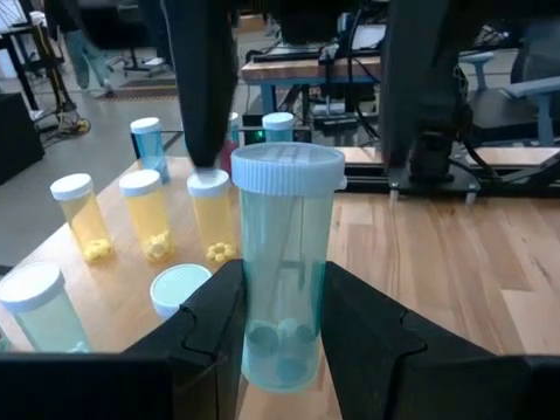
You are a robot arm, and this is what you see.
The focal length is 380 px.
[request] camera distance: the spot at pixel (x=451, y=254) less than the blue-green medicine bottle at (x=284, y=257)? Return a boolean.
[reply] false
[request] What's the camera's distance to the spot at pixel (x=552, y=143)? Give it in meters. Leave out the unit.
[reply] 1.734
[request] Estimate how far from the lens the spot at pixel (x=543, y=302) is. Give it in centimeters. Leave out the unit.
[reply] 40.1
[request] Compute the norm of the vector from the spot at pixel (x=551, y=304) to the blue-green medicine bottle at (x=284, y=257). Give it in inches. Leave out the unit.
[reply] 16.4
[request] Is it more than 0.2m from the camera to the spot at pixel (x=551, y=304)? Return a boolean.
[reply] true
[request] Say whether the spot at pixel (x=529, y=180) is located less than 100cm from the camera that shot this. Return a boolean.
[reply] true
